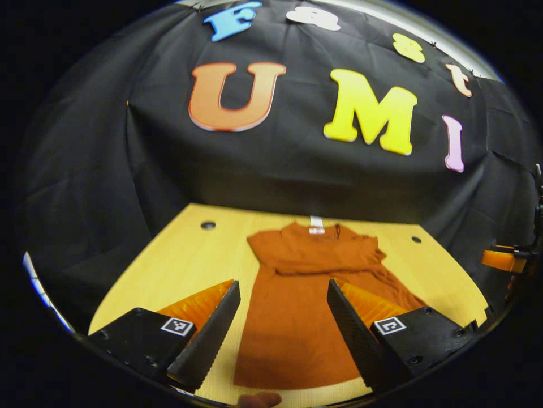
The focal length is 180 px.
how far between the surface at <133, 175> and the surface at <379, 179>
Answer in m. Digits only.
0.962

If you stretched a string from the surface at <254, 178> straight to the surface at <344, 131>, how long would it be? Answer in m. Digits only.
0.356

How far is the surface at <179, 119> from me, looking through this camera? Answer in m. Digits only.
0.514

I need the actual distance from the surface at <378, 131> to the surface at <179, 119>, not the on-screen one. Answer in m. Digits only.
0.698

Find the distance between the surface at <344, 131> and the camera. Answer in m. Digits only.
0.516

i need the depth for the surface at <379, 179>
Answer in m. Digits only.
0.573

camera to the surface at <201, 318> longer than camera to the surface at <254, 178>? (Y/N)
N

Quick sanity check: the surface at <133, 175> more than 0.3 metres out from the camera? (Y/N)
Y

